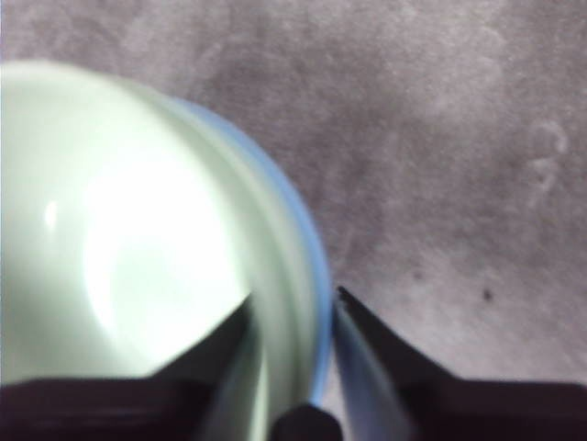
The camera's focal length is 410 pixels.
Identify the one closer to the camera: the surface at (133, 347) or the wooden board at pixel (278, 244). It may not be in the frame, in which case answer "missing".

missing

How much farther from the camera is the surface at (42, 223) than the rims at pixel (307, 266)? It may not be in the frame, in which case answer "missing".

roughly 0.9 inches

